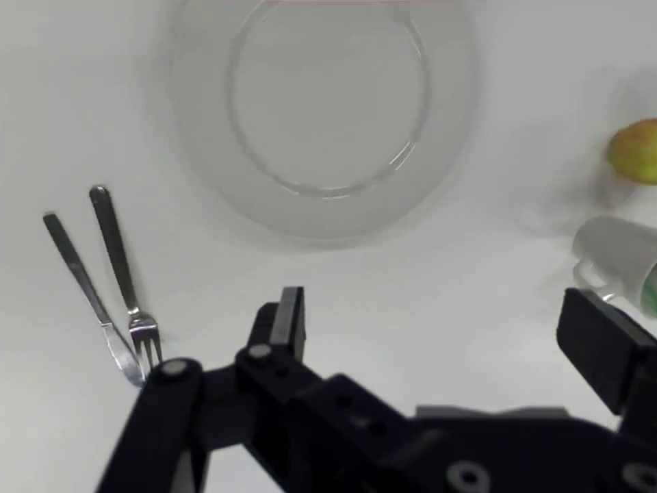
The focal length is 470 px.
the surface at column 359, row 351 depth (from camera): 521 mm
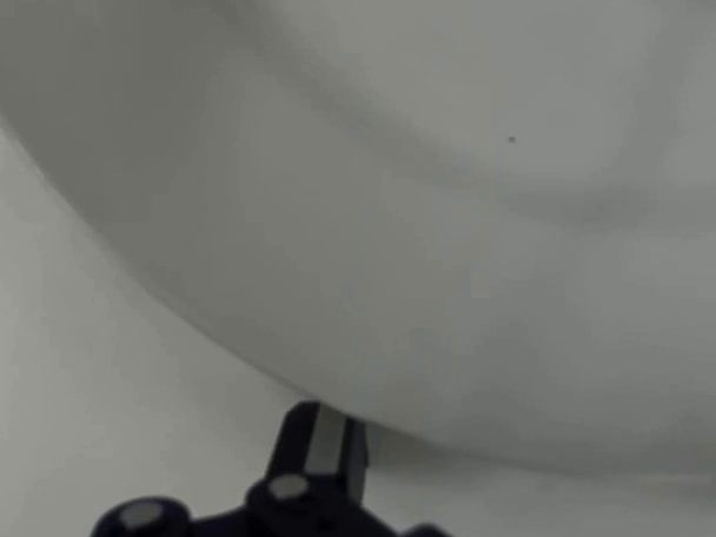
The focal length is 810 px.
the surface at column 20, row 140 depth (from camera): 137 mm
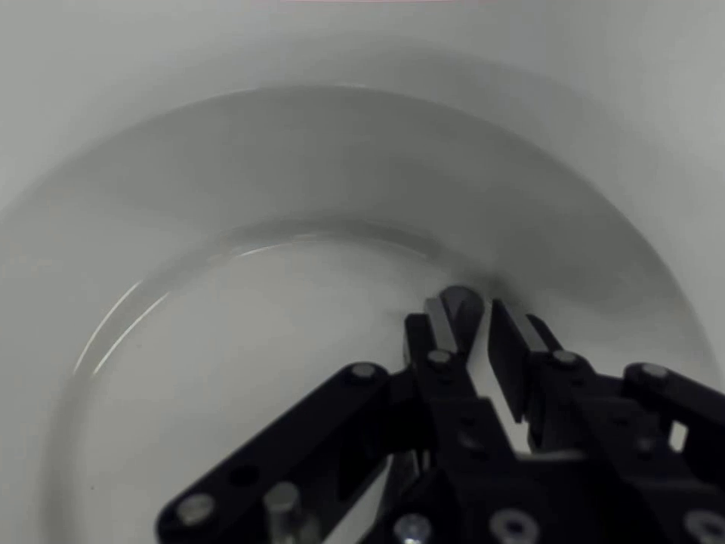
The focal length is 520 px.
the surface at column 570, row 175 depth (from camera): 164 mm
